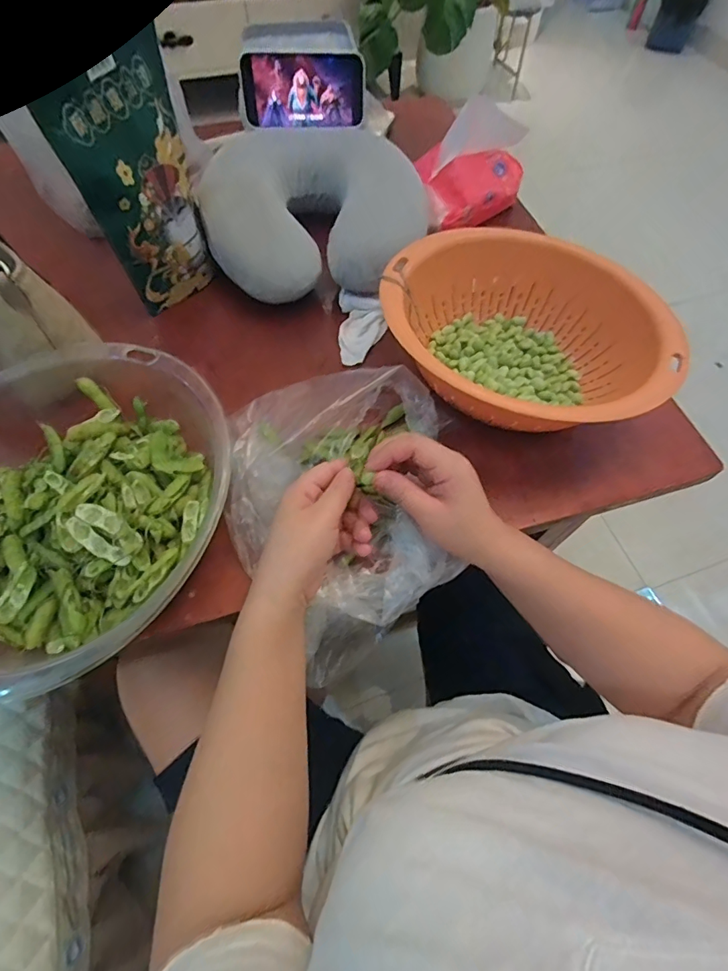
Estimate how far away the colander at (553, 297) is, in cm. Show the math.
Opposite edges: (389, 330), (684, 330)
Physical span across the line of sight: about 29.4 cm
Span in the image = 684 - 389 = 295 px
Focal length: about 460 px
Depth = focal length * physical span / span in the image = 460 * 29.4 / 295 = 45.8 cm
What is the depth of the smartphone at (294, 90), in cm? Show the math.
Opposite edges: (241, 88), (365, 88)
Physical span across the line of sight: about 15.1 cm
Span in the image = 365 - 241 = 124 px
Depth = focal length * physical span / span in the image = 460 * 15.1 / 124 = 56.0 cm
